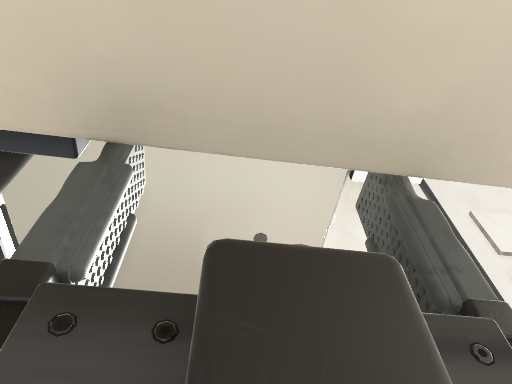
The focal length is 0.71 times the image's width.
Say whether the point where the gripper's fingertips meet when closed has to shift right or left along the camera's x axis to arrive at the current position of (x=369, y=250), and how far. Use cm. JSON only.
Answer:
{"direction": "right", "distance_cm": 4.3}

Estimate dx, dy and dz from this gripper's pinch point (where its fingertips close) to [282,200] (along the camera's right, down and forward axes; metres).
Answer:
(0.048, 0.025, 0.512)

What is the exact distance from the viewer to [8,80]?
10.8 cm

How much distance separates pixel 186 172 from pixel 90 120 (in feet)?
1.704

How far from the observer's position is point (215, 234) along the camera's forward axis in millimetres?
718

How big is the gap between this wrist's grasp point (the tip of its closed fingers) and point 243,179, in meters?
0.484

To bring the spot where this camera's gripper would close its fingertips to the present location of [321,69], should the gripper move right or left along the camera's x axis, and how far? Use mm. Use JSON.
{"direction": "right", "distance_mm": 18}

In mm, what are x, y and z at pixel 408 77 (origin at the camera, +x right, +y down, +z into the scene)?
(45, -34, 109)

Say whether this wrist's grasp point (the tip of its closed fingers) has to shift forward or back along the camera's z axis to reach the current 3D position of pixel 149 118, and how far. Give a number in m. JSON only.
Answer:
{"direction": "back", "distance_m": 0.042}

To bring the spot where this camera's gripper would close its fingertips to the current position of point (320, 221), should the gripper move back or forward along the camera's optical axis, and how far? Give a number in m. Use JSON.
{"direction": "forward", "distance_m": 0.543}

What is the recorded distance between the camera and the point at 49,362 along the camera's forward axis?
59 millimetres

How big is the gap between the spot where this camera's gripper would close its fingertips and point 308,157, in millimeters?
37

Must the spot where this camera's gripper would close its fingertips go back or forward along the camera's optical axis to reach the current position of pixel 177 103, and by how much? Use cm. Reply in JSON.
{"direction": "back", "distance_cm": 4.5}

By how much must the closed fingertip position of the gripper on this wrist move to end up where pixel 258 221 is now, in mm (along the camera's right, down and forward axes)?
(4, 66, 542)

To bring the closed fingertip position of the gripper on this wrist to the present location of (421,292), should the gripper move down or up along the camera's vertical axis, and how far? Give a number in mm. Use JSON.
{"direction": "down", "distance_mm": 39}

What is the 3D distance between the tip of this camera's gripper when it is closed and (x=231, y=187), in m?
0.495

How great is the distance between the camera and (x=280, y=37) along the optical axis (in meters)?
0.102

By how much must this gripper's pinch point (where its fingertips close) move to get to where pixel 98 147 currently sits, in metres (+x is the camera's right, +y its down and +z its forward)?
(-0.258, -0.063, 0.442)

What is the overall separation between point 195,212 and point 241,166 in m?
0.134
